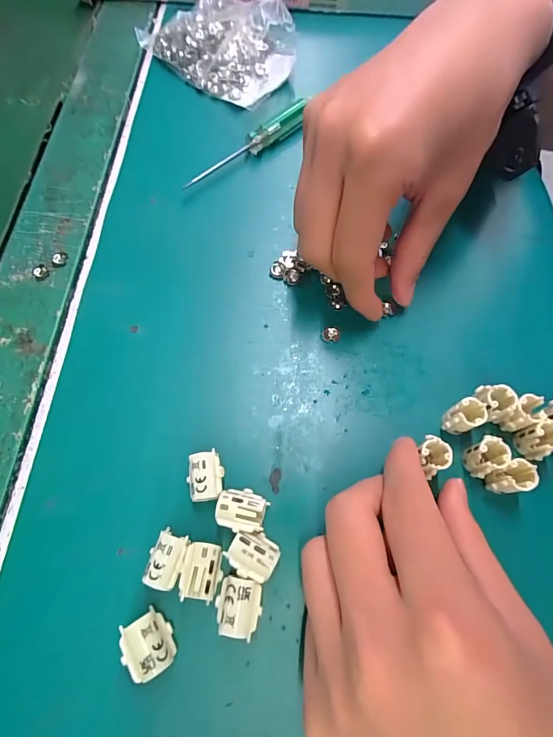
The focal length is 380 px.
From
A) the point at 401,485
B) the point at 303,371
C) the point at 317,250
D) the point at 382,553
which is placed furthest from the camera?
the point at 303,371

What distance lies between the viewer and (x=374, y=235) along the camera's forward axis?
0.174m

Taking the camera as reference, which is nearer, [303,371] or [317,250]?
[317,250]

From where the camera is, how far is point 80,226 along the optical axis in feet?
0.820

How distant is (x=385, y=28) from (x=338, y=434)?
0.380 meters

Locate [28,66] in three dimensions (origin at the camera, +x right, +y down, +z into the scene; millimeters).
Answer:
(-217, -264, 336)

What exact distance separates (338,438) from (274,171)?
0.194 m

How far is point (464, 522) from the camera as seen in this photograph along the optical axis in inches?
6.56

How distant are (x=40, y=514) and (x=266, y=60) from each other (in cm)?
35.9

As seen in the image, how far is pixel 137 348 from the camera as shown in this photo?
0.722 feet

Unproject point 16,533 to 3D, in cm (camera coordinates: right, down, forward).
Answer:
(-12.2, 7.8, 18.1)

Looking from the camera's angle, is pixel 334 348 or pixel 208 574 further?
pixel 334 348

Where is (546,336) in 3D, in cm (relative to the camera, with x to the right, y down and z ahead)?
(15.8, -1.9, 22.5)

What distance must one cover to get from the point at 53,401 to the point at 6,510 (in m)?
0.056

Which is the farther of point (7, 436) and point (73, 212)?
point (73, 212)

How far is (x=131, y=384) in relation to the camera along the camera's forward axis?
0.210 m

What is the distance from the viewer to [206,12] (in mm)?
314

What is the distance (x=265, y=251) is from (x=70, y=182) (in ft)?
0.473

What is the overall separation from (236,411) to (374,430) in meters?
0.074

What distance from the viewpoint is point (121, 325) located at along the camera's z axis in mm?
226

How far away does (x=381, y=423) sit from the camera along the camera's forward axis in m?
0.206

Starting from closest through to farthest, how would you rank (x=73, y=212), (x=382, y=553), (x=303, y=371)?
1. (x=382, y=553)
2. (x=303, y=371)
3. (x=73, y=212)

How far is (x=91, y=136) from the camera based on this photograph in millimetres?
280
